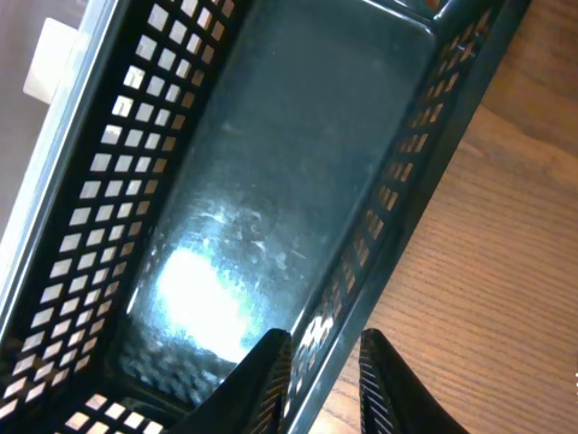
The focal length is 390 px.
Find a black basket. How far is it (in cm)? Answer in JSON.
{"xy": [263, 138], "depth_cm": 22.1}
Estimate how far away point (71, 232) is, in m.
0.163
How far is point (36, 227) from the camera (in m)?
0.146
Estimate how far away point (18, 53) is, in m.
0.225
